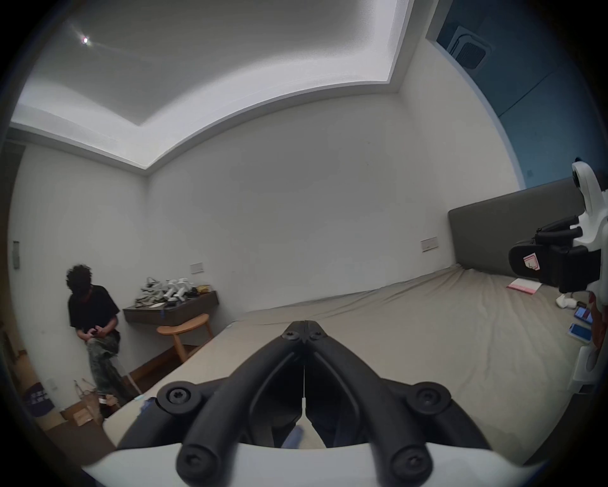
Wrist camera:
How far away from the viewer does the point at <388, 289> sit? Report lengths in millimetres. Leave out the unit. 1277
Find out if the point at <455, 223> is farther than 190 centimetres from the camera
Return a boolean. false
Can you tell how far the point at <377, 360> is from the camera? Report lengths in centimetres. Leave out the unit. 55.4
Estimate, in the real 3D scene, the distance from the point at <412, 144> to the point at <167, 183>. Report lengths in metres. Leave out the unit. 2.694
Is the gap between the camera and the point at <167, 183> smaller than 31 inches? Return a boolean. false
